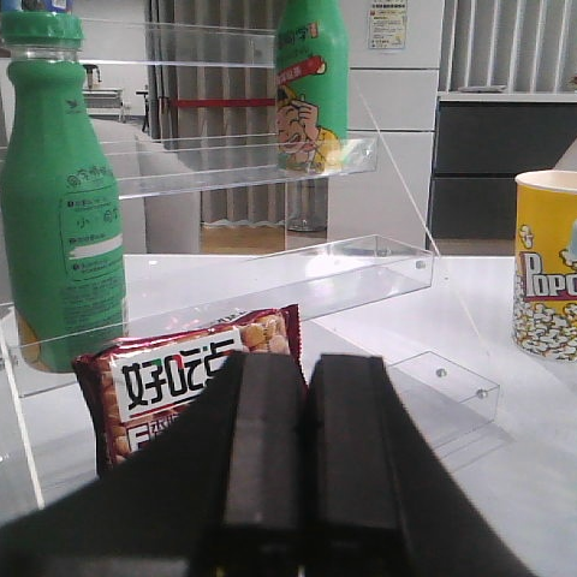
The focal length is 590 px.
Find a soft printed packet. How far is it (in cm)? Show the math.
Pixel: (138, 384)
Edges: (90, 415), (279, 309)
Span in pixels = sqrt((279 - 90)^2 + (415 - 309)^2) = 217 px
Physical span: about 13.0 cm
Depth = focal length * physical span / span in pixels = 590 * 13.0 / 217 = 35.3 cm
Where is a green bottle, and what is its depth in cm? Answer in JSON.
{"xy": [58, 189], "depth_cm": 32.8}
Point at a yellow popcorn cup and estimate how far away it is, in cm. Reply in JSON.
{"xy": [554, 289], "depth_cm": 57.5}
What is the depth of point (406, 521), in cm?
7.0
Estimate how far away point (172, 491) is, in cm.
7.0
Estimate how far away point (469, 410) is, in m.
0.510
